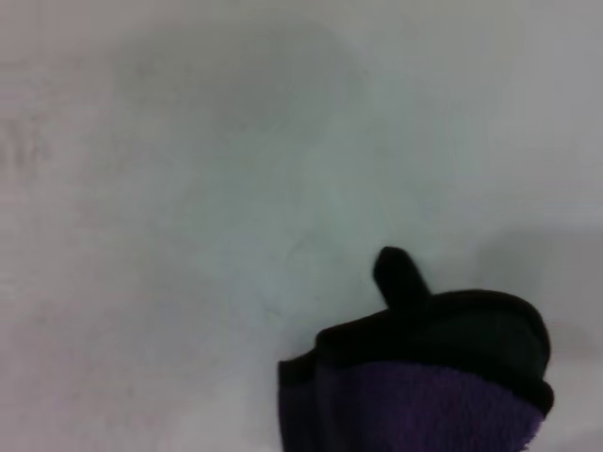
Tell me how far into the scene the surface at (244,306) sits, measured from the camera.
=> 9 in
Judging from the image, how far is the surface at (193,364) from the surface at (572,268)?
=> 6 in
How far does the camera sit from the surface at (109,293)?
=> 9 in
Identify the one closer to the camera: the surface at (561,379) or the surface at (138,104).
=> The surface at (561,379)
Looking at this photo, what's the depth of the surface at (193,364)?
=> 9 in
Tell me how far it is between the surface at (109,293) and the surface at (201,409).
=> 2 in
If I'm looking through this camera, how far away is the surface at (572,268)?
=> 9 in
Calculate the distance from the surface at (138,104) to the surface at (244,306).
=> 4 in
